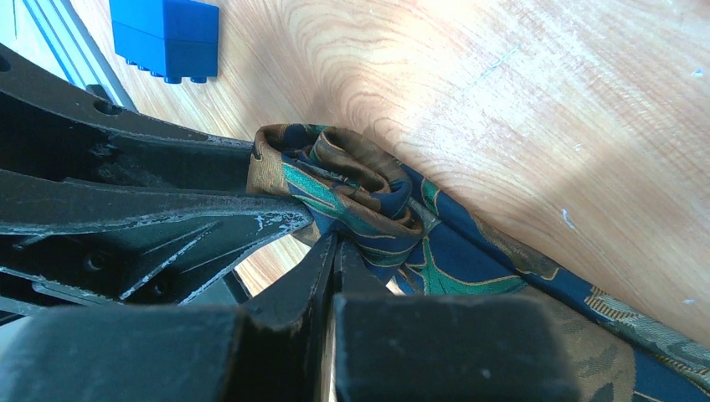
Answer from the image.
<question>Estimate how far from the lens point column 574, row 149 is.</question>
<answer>around 4.4 inches</answer>
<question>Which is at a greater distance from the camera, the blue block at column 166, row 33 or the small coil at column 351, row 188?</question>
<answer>the blue block</answer>
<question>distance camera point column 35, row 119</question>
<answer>around 4.8 inches</answer>
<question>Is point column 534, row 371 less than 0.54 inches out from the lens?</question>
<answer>no</answer>
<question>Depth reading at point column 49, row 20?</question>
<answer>around 14.5 inches</answer>
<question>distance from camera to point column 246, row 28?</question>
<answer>around 7.5 inches</answer>
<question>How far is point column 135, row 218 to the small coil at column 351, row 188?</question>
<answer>around 2.9 inches</answer>
